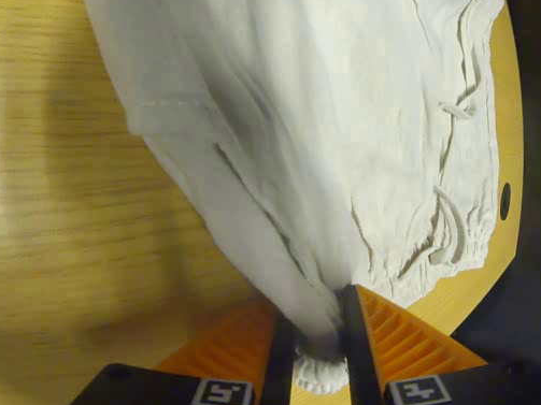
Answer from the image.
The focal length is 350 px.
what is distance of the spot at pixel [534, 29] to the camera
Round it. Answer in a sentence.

The camera depth at the spot at pixel [534, 29] is 0.37 m.

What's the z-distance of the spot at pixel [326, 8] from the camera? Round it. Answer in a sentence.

The spot at pixel [326, 8] appears at a camera distance of 0.13 m.

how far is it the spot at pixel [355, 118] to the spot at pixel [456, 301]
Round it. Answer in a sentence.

The Euclidean distance from the spot at pixel [355, 118] to the spot at pixel [456, 301] measures 0.27 m.

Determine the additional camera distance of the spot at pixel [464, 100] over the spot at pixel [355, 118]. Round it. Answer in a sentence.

The depth of the spot at pixel [464, 100] minus the depth of the spot at pixel [355, 118] comes out to 0.08 m.

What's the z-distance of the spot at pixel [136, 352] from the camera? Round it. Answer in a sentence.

In this image, the depth of the spot at pixel [136, 352] is roughly 0.11 m.

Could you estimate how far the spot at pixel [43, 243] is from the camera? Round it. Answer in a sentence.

Along the camera's viewing axis, the spot at pixel [43, 243] is 0.09 m out.

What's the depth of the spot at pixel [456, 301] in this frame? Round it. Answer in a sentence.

The spot at pixel [456, 301] lies at roughly 0.31 m from the camera.

